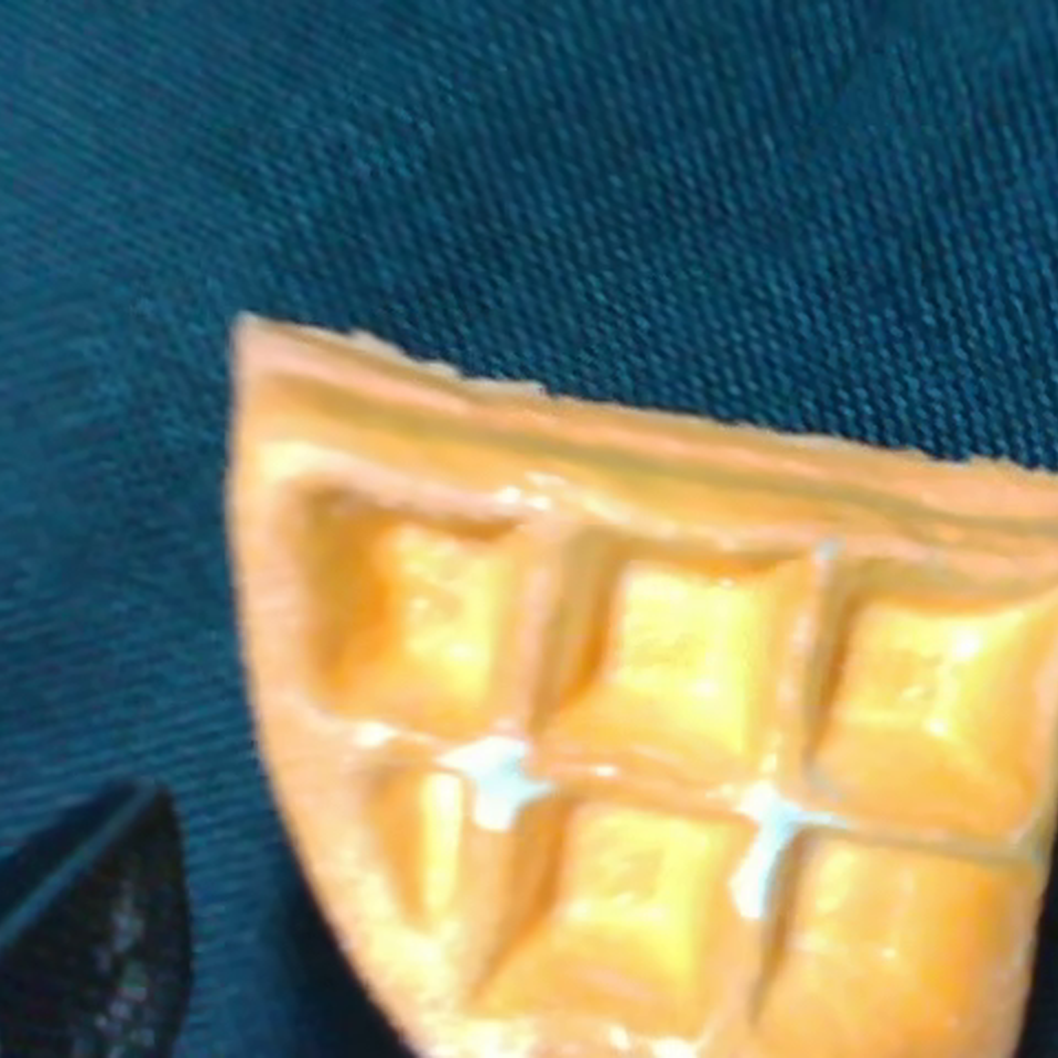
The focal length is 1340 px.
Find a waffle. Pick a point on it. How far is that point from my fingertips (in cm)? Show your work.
Where the fingertips would meet: pixel (680, 865), depth ≈ 12.0 cm
Waffle: pixel (660, 717), depth ≈ 11.6 cm
Ahead = object depth − fingertip depth = 11.6 − 12.0 = -0.4 cm
Right of the fingertips ≈ -0.2 cm
Down from the fingertips ≈ -1.4 cm
Distance = √(ahead² + right² + down²) = √((-0.4)² + (-0.2)² + (-1.4)²) = 1.5 cm
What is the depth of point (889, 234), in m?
0.137
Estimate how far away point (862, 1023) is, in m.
0.118
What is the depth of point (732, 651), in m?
0.116
